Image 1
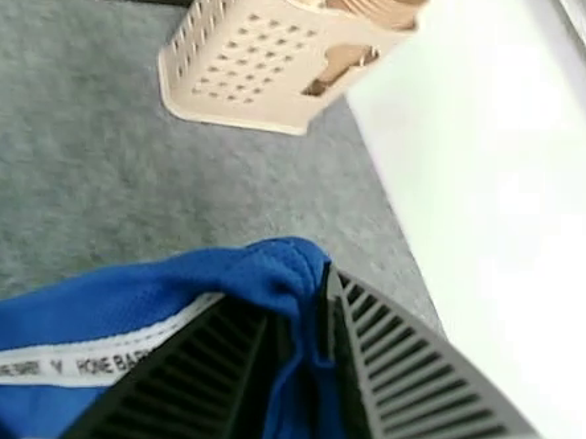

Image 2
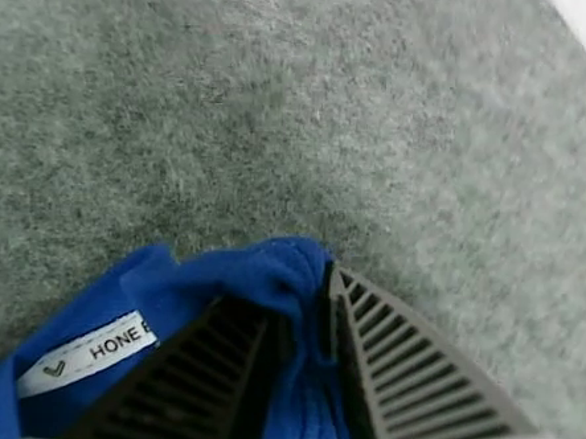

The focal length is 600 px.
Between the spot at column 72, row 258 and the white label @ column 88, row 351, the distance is 3.5 centimetres.
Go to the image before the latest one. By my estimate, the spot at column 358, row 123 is 60.6 centimetres from the camera.
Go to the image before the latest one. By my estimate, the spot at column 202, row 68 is 43.6 centimetres from the camera.
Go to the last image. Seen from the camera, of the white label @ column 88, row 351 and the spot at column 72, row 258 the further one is the spot at column 72, row 258.
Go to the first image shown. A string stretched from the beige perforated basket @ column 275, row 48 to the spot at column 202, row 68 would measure 5.7 centimetres.
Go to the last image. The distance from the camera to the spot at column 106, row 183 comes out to 18.4 centimetres.
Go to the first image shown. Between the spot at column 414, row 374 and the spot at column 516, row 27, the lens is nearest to the spot at column 414, row 374.
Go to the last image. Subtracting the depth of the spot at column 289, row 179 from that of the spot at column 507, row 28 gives 6.9 centimetres.
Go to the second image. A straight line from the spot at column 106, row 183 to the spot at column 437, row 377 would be 12.5 centimetres long.
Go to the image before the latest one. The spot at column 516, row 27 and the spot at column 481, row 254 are 19.7 centimetres apart.
